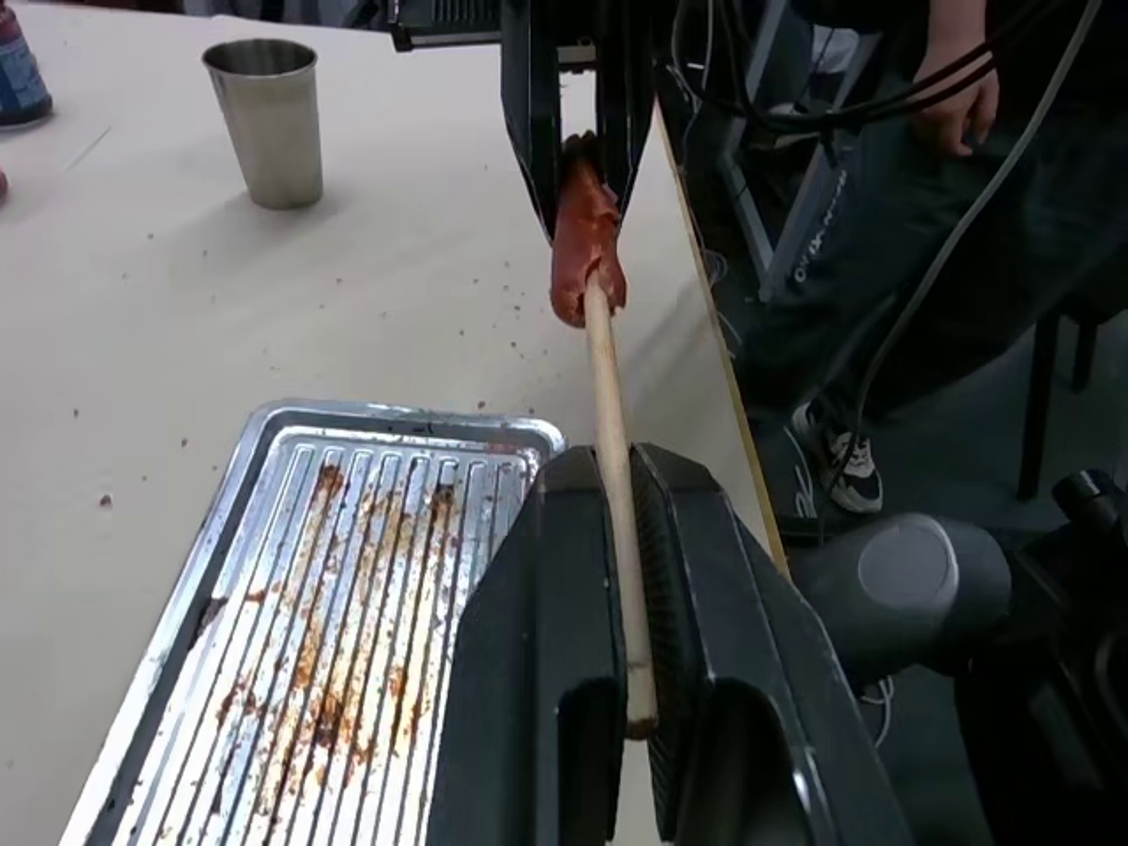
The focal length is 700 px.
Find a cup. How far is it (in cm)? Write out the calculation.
Location: (268, 120)
Opposite edges: (258, 40), (267, 209)
Size in the image = √((267 − 258)² + (209 − 40)²) = 169 px
Physical size ≈ 9.6 cm
Depth = focal length × physical size ÷ size in the image = 700 × 9.6 ÷ 169 = 39.8 cm
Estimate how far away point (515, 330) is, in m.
0.37
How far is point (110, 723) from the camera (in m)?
0.22
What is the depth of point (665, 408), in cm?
34.3
